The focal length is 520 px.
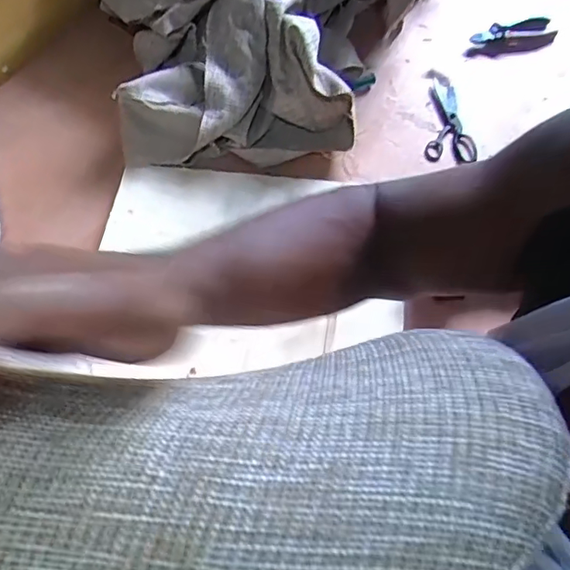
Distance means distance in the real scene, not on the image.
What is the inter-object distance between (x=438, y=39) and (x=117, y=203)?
2.160 feet

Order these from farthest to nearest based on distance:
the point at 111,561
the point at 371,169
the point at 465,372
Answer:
1. the point at 371,169
2. the point at 465,372
3. the point at 111,561

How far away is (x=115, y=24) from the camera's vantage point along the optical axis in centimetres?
99.6

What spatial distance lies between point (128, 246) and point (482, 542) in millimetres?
728

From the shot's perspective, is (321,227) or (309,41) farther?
(309,41)

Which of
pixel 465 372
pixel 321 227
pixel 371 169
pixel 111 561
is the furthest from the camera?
pixel 371 169

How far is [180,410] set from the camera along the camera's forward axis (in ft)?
0.70

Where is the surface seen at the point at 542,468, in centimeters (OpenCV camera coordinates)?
(9.3, 6.6, 18.9)

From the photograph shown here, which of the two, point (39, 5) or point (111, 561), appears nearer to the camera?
point (111, 561)

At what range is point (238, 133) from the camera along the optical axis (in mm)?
857

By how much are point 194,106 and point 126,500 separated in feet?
2.51

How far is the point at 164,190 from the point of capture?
853 millimetres

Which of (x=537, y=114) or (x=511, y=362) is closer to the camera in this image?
(x=511, y=362)

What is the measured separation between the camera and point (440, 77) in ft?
3.07

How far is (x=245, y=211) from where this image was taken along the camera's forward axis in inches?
33.29

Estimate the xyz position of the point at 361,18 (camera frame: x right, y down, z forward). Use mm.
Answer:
(143, -501, 982)

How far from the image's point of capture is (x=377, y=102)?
923 mm

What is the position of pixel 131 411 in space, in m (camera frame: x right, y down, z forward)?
(-0.062, 0.051, 0.212)

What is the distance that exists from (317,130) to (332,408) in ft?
2.46

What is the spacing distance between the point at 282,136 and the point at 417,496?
0.78 metres

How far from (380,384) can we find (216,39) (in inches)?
30.85

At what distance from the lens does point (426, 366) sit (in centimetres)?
22.5

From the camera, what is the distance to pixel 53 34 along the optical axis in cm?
98.1
